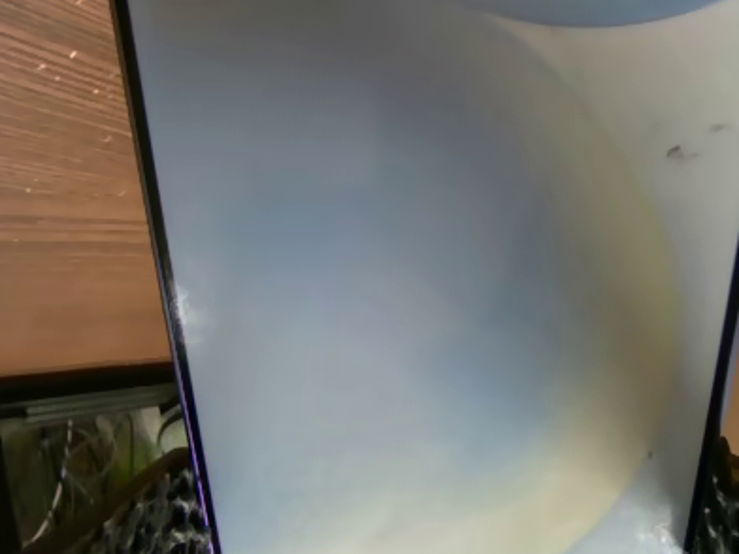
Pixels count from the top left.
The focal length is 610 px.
| lens-to-pixel (555, 127) distance | 7.1 centimetres |
| nearer the camera, pixel (34, 315) or pixel (596, 421) | pixel (596, 421) |
| measured depth of pixel (351, 31) | 6.9 centimetres |
| Euclidean pixel (558, 502)–pixel (34, 315) | 36.3 centimetres |
| viewer distance to pixel (121, 179) | 28.6 centimetres |
| distance from pixel (596, 421) to pixel (706, 236) | 2.9 centimetres |
| pixel (351, 31) ↔ pixel (121, 179) distance | 24.1 centimetres |
